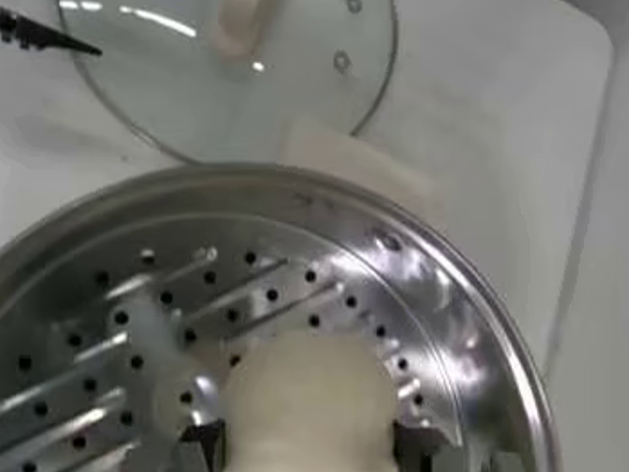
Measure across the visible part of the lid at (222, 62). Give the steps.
Physical size ≈ 26.4 cm
Edges: (78, 62), (391, 62)
Apparent size = 391 - 78 = 313 px
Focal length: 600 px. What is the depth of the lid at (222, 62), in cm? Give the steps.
Depth = focal length * physical size / apparent size = 600 * 26.4 / 313 = 50.6 cm
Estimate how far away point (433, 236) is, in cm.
27.2
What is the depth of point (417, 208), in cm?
29.9
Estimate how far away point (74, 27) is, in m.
0.450
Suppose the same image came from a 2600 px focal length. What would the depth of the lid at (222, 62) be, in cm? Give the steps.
Depth = focal length * physical size / apparent size = 2600 * 26.4 / 313 = 219.3 cm
